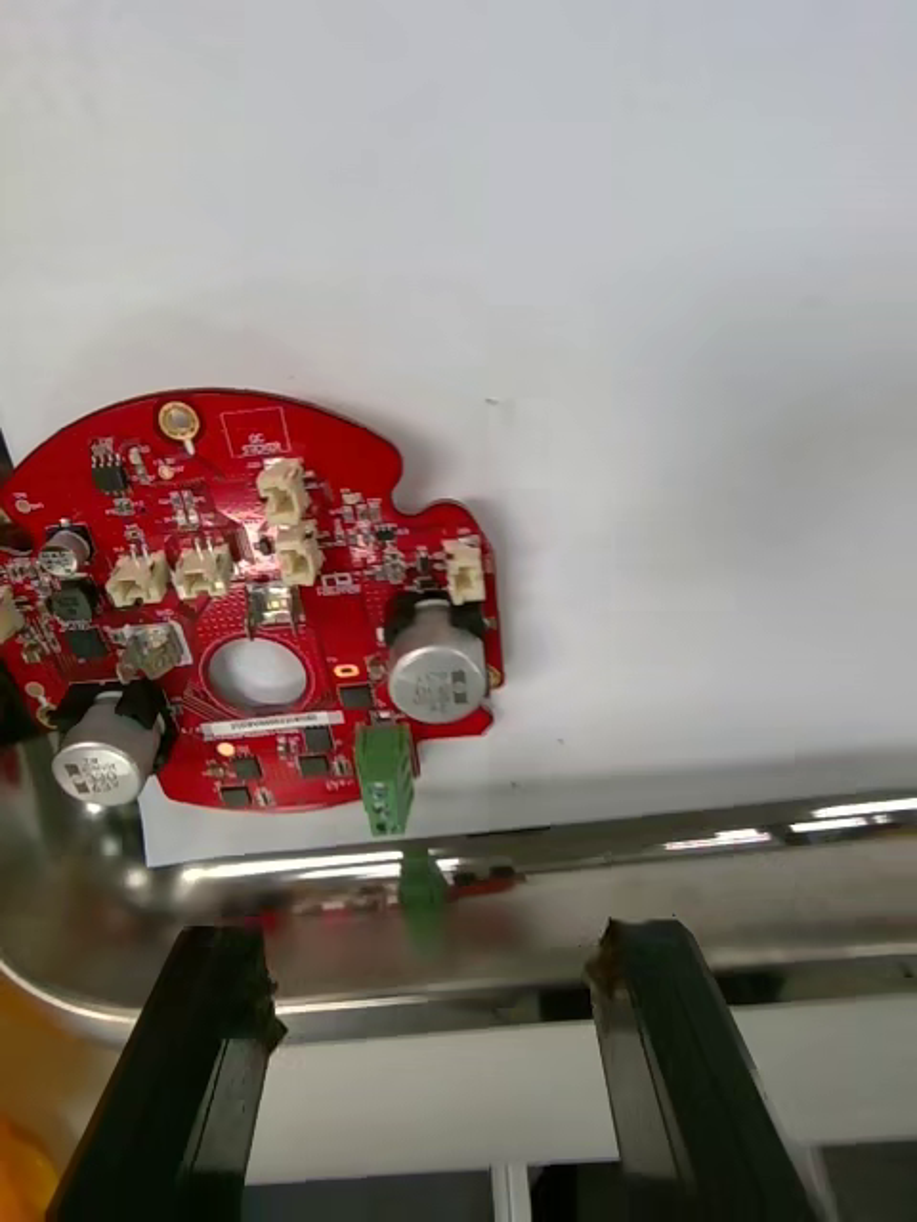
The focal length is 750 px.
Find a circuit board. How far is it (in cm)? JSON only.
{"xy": [182, 527], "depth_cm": 12.3}
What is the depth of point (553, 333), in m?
0.124
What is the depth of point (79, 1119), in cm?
20.0
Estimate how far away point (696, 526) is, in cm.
13.6
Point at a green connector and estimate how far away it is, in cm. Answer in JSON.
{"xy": [383, 760], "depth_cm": 14.2}
